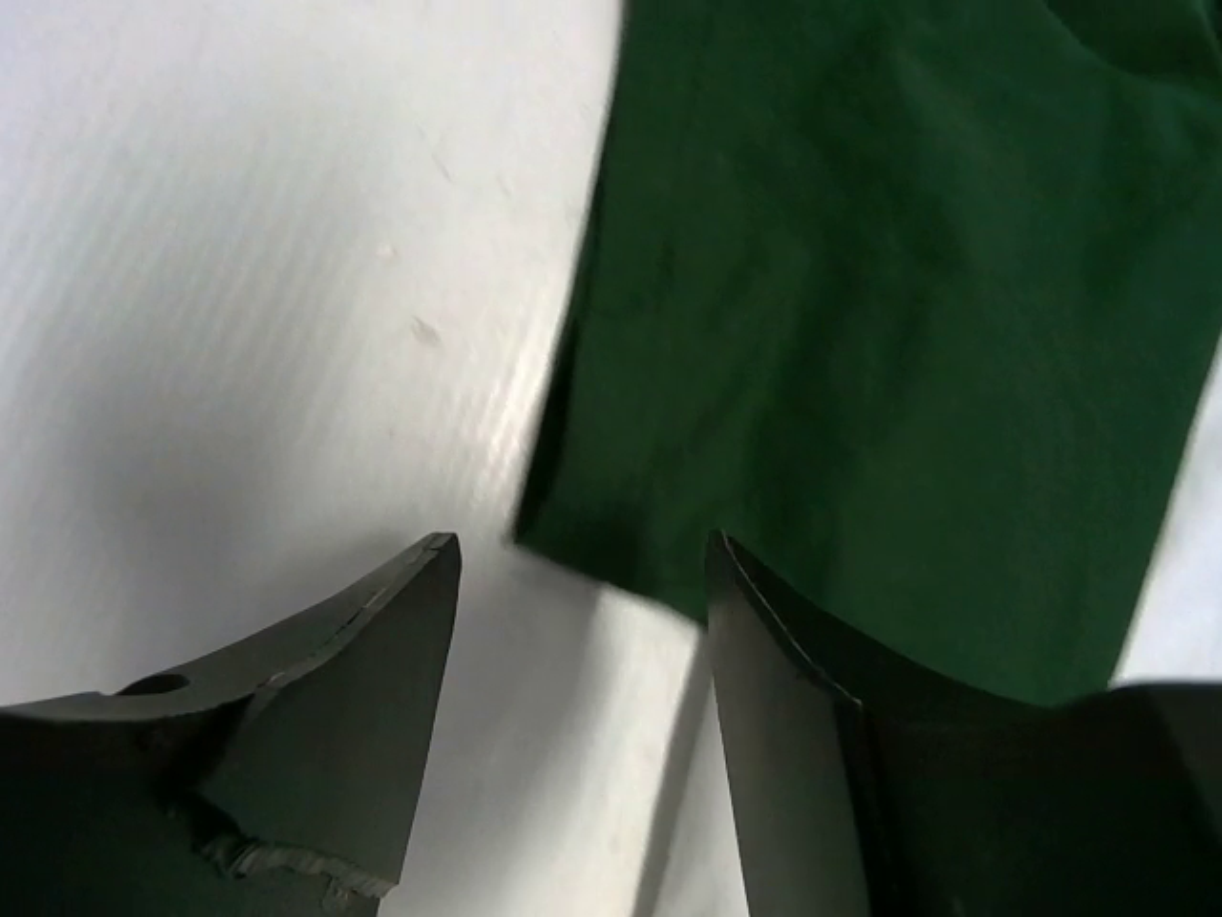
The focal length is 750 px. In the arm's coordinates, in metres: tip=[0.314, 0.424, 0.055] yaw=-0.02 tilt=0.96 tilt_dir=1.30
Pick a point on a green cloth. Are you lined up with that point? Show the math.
Green cloth: at (898, 310)
Spot straight below the gripper: (536, 541)
Gap right in the image ≈ 0.092 m
Gap up in the image ≈ 0.060 m
Image right, in the arm's axes = (cos(yaw), sin(yaw)) = (cos(-0.02), sin(-0.02)) = (1.000, -0.020)
Image up, in the arm's axes = (-sin(yaw), cos(yaw)) = (0.020, 1.000)
Move = gap right × image right + gap up × image up = 0.092 × (1.000, -0.020) + 0.060 × (0.020, 1.000) = (0.093, 0.058) m
New position = tip + move = (0.314, 0.424) + (0.093, 0.058) = (0.407, 0.482) m
Distance to move = √(0.093² + 0.058²) = 0.110 m
Lined up (within 0.02 m)? 0.110 ≥ 0.02, so no
